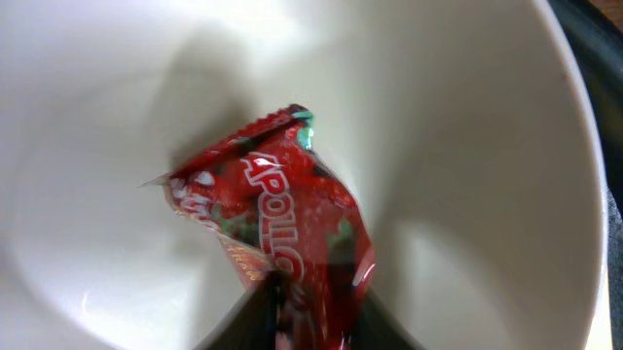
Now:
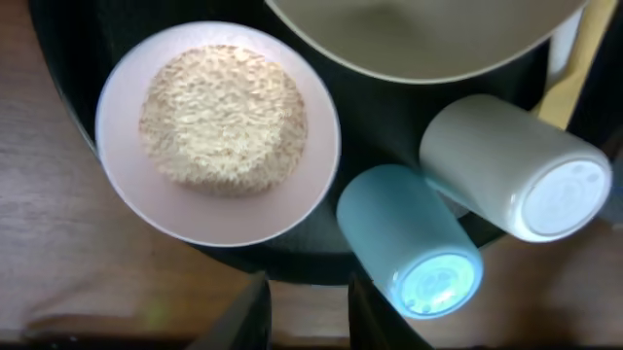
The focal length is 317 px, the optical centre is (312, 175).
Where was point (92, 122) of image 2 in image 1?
out of view
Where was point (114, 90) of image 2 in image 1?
out of view
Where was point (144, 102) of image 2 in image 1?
out of view
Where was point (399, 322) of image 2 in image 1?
on the gripper
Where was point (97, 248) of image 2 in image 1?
out of view
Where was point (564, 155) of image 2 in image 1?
out of view
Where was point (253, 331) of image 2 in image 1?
on the gripper
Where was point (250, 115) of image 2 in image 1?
out of view
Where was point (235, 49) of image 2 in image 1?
out of view
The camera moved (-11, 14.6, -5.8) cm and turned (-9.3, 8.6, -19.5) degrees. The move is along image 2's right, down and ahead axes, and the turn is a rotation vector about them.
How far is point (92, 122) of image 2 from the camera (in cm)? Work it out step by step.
Same point in image 1: out of view, so can't triangulate
Depth ≈ 17.5 cm
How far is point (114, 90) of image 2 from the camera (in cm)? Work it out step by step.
Same point in image 1: out of view, so can't triangulate
Depth ≈ 14.5 cm
